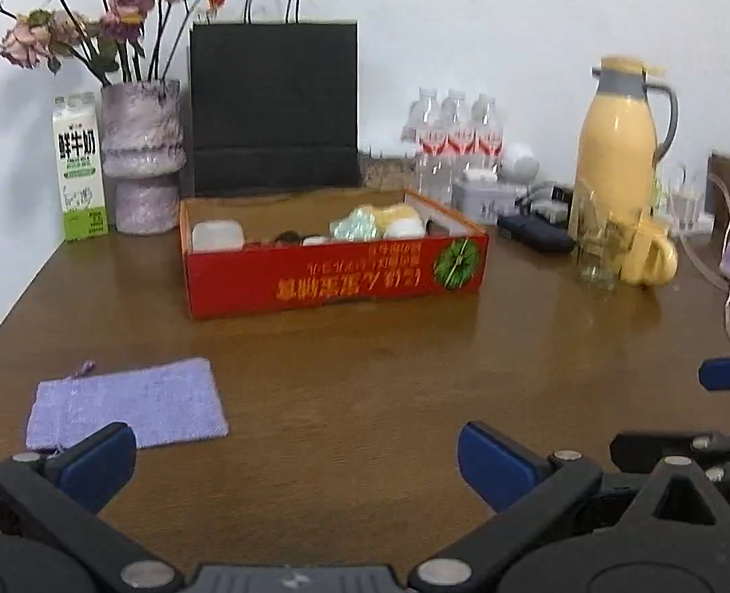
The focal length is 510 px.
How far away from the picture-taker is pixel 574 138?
100.5cm

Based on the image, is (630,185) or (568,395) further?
(630,185)

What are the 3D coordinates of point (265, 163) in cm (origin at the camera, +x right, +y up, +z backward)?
(-15.0, 20.4, -74.7)

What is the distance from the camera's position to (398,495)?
0.945 feet

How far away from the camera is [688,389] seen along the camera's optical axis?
403 mm

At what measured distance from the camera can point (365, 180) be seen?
812mm

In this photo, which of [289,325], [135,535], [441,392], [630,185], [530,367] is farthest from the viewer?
[630,185]

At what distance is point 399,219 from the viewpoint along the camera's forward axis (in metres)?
0.660

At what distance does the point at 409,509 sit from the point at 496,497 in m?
0.183

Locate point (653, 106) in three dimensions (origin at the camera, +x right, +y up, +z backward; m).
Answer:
(0.724, 0.460, -1.038)

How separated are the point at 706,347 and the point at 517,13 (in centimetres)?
72.7

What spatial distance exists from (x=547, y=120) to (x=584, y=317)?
0.605m

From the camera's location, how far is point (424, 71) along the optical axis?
2.838 ft

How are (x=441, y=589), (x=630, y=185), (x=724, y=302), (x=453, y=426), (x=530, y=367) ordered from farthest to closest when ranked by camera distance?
(x=630, y=185) → (x=724, y=302) → (x=530, y=367) → (x=453, y=426) → (x=441, y=589)

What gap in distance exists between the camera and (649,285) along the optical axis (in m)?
0.629

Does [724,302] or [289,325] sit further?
[724,302]

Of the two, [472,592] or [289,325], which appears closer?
[472,592]

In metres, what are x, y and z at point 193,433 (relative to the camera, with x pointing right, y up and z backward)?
(-0.114, -0.093, -0.320)

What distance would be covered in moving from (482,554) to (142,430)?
0.306 metres

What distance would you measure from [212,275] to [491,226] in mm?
541

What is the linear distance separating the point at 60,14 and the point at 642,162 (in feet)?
3.003

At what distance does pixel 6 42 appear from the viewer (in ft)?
1.516

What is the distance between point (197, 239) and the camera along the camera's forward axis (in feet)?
1.955
